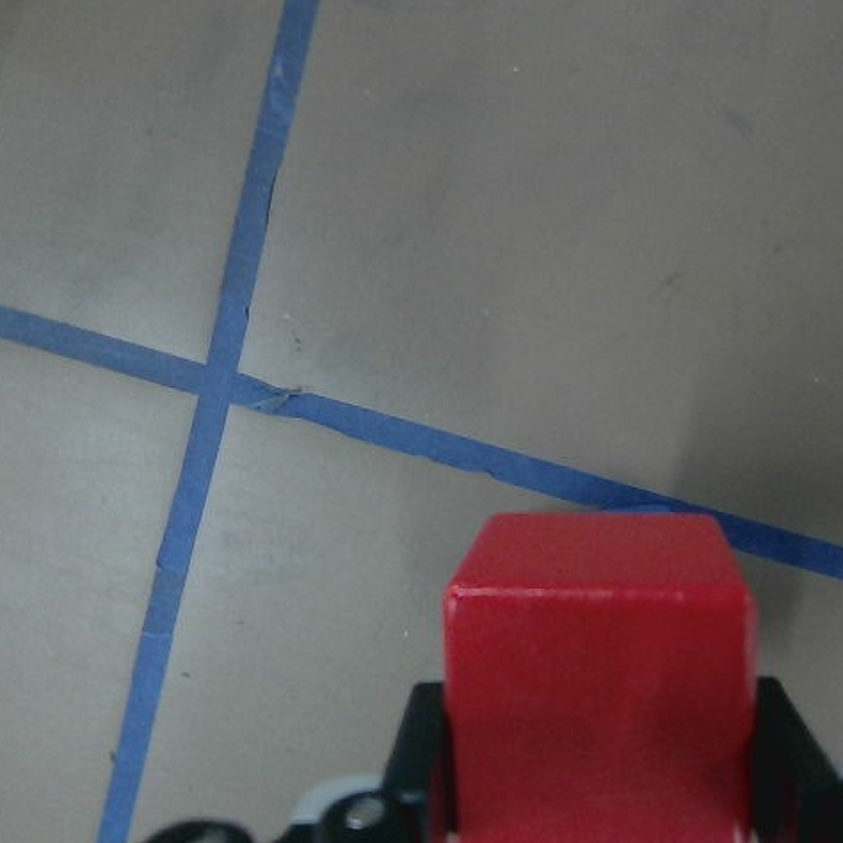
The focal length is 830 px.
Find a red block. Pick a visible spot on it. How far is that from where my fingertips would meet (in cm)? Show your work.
Where the fingertips would meet: at (592, 724), depth ≈ 16.0 cm
Red block: at (602, 674), depth ≈ 14.0 cm
Forward = object depth − fingertip depth = 14.0 − 16.0 = -2.0 cm
Right of the fingertips ≈ 0.0 cm
Down from the fingertips ≈ -1.6 cm
Distance = √(forward² + right² + down²) = √((-2.0)² + 0.0² + (-1.6)²) = 2.6 cm
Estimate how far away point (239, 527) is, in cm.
26.0
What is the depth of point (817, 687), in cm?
25.3
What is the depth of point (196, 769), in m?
0.272
